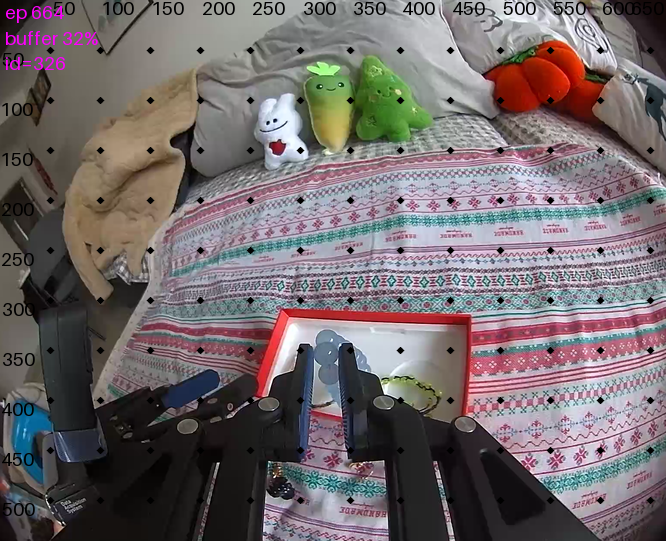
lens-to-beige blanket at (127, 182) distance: 29.3 inches
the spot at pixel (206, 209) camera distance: 20.9 inches
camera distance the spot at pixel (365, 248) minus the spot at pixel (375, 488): 6.9 inches
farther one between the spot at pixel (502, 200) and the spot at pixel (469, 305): the spot at pixel (502, 200)
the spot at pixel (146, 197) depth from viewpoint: 29.3 inches
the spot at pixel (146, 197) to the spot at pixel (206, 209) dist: 17.6 inches
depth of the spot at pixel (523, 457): 5.0 inches
